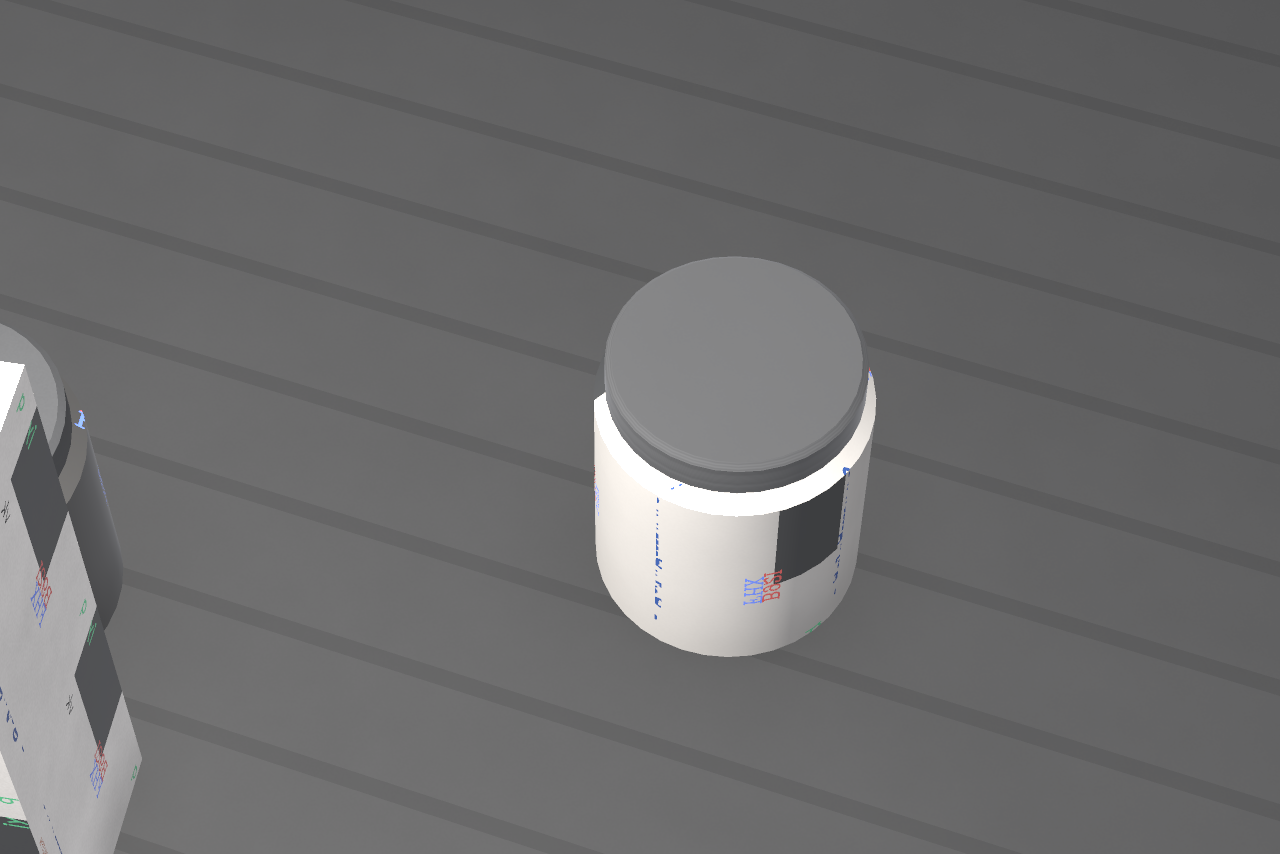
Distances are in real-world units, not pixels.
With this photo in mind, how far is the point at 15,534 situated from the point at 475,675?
211 millimetres

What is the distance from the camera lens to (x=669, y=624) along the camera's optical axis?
2.879ft

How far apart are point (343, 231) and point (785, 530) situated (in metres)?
0.23

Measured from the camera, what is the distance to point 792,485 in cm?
81.9

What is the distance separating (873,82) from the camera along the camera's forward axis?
1.02m

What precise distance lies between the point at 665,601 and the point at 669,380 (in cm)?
8.2

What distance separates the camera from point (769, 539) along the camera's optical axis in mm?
831

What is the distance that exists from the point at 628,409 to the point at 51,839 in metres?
0.20

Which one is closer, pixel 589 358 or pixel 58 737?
pixel 58 737

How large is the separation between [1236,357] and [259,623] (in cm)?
33.7

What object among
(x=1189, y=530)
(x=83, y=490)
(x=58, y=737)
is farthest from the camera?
(x=1189, y=530)

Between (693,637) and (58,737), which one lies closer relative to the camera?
(58,737)

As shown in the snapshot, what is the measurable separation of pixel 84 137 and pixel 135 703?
231mm

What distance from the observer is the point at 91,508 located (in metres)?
0.85

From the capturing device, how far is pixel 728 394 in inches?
32.17

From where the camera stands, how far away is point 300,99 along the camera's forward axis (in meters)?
1.02

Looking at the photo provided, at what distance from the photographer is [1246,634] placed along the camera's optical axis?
2.945 feet

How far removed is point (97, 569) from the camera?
868mm

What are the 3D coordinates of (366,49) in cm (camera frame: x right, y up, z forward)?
(-9.9, 13.7, 103.3)

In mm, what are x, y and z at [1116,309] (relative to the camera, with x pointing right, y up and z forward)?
(162, 40, 969)

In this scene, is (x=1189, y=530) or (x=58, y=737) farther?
(x=1189, y=530)

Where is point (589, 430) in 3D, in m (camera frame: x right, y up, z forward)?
(-0.017, -0.001, 0.940)

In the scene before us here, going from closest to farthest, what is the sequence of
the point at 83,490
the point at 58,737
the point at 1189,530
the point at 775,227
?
the point at 58,737 → the point at 83,490 → the point at 1189,530 → the point at 775,227
